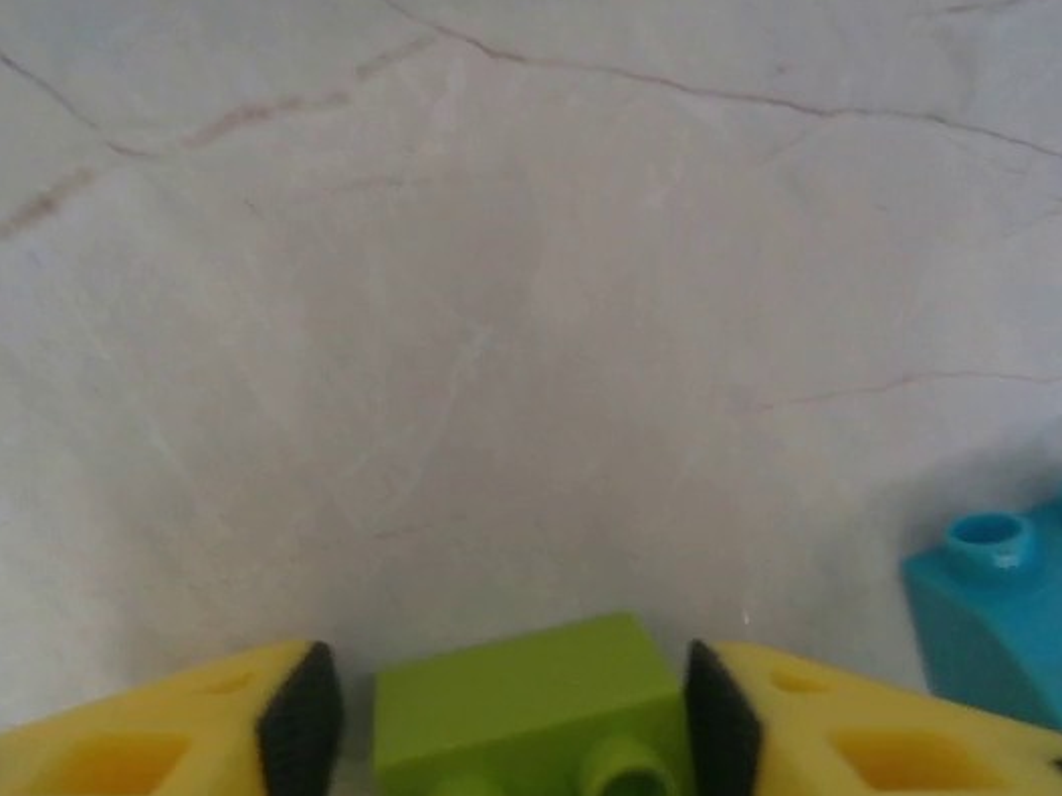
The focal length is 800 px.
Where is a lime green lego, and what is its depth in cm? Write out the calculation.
Pixel: (536, 734)
Opposite edges: (375, 779), (687, 736)
Apparent size = √((687 − 375)² + (779 − 736)²) = 315 px
Actual size ≈ 3.1 cm
Depth = focal length × actual size / apparent size = 800 × 3.1 / 315 = 7.9 cm
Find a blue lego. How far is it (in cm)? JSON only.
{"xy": [1050, 594], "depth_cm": 8.6}
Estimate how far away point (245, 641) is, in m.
0.09
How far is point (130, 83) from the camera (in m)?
0.08
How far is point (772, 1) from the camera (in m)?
0.09
